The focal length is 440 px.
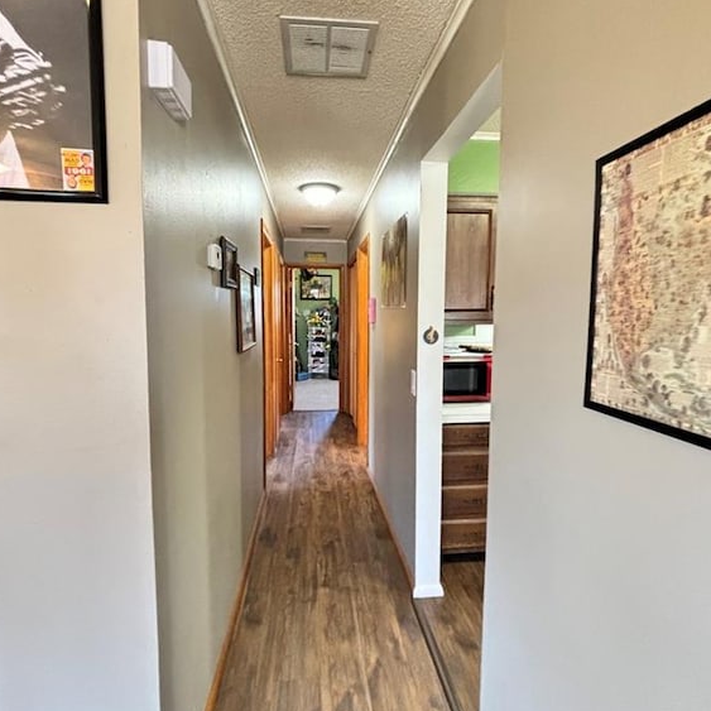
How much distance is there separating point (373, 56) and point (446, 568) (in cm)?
261

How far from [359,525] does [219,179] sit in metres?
2.37

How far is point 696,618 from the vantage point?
0.65m

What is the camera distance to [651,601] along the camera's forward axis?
2.40 ft

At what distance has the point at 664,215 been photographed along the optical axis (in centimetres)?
69

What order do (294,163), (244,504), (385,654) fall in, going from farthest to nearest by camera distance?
(294,163) > (244,504) > (385,654)

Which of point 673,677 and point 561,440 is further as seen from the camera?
point 561,440

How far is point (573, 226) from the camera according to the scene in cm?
95

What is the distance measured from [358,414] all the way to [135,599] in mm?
4098

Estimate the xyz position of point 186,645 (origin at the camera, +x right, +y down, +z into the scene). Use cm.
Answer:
(-51, 88, 132)

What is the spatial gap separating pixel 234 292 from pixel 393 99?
123 cm

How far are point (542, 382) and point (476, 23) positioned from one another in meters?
1.17

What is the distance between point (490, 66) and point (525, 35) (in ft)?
0.72

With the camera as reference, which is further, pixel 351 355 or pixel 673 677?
pixel 351 355

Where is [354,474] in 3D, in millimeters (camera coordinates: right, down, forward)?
(-16, 1091, 4024)

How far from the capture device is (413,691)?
1.73m

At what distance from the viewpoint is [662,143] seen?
69 centimetres

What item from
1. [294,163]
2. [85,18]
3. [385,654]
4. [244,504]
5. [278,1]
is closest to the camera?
[85,18]

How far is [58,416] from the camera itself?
1.00m

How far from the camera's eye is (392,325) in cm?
288

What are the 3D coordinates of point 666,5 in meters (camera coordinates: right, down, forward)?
(0.49, -0.55, 0.69)

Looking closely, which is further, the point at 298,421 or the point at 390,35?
the point at 298,421

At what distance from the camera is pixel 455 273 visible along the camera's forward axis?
2.61 meters
